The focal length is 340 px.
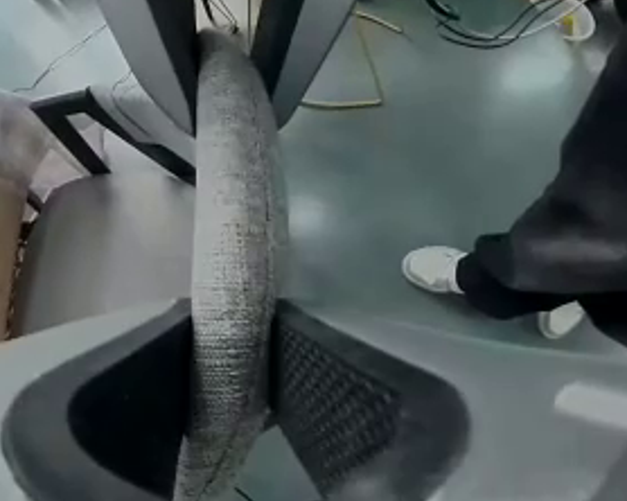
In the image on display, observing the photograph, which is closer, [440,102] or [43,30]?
[440,102]

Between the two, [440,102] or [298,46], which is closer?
[298,46]

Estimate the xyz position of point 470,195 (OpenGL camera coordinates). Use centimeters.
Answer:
(42.1, 12.8, -91.0)

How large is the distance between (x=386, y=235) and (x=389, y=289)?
0.135 m

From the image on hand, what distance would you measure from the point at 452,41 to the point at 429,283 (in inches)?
31.34

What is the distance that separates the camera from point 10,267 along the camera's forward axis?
16.35 inches

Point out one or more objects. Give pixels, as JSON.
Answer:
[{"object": "pale grey chair", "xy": [107, 240]}]

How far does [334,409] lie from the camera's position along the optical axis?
0.092m

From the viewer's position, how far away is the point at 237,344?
0.105 meters

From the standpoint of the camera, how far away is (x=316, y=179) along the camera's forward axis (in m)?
0.958

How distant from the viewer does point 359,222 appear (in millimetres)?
923

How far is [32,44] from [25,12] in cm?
56.8

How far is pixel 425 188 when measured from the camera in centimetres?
92.2

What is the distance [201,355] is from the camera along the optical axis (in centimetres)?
10.4

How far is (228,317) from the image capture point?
103 millimetres

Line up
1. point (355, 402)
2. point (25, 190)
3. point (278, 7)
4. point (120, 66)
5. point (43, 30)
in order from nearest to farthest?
point (355, 402) < point (278, 7) < point (25, 190) < point (120, 66) < point (43, 30)

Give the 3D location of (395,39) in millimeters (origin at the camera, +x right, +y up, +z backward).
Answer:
(316, 691, -1027)

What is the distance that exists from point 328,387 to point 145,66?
0.120m
